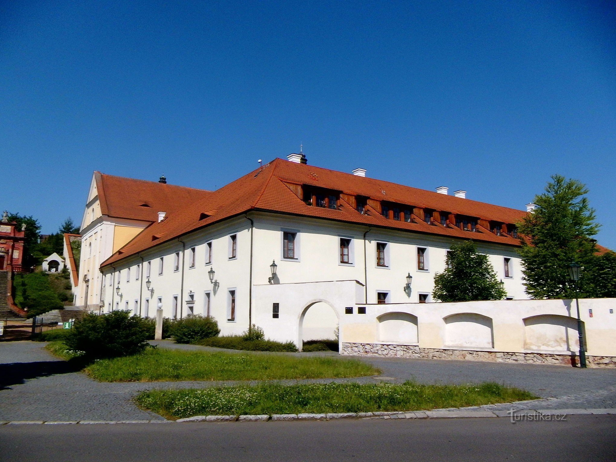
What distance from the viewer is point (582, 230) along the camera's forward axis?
2601 centimetres

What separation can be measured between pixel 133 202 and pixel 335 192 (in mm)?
32092

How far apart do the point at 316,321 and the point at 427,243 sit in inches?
449

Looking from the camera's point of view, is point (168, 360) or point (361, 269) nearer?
point (168, 360)

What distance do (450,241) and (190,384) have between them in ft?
86.6

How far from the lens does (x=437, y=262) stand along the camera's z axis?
34062 millimetres

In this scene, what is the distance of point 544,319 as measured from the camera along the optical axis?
57.8 feet

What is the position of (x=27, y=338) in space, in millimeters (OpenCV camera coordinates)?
(-16502, 6313, 29173)

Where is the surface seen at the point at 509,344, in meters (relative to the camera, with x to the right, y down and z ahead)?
(7.24, 4.07, 17.98)

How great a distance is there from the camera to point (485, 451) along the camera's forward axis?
20.6 ft

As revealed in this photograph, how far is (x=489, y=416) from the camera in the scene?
8.59m

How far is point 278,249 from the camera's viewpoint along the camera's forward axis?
2643 centimetres

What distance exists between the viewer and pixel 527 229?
2769 centimetres

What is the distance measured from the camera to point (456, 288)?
2801 cm

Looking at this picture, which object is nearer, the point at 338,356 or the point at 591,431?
the point at 591,431

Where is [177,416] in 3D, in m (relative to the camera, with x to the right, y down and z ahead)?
(-2.19, 3.12, 8.35)

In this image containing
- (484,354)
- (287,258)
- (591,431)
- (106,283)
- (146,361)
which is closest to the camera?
(591,431)

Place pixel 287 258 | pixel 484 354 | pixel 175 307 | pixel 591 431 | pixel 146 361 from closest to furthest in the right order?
1. pixel 591 431
2. pixel 146 361
3. pixel 484 354
4. pixel 287 258
5. pixel 175 307

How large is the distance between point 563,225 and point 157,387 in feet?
74.6

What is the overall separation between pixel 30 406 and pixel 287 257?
18.3m

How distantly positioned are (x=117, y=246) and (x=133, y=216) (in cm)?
362

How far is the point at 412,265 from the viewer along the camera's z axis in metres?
32.4

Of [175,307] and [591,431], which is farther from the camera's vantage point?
[175,307]
